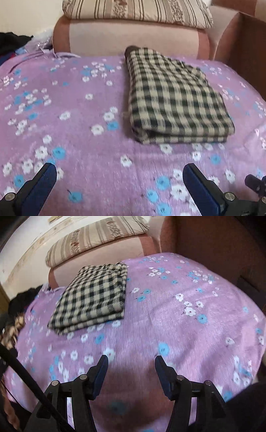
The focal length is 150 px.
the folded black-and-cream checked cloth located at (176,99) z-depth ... 30cm
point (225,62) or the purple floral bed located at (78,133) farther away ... Point (225,62)
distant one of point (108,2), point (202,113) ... Point (108,2)
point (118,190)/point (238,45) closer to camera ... Point (118,190)
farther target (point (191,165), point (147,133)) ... Point (147,133)
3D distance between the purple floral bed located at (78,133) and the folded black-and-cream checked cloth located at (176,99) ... 21cm
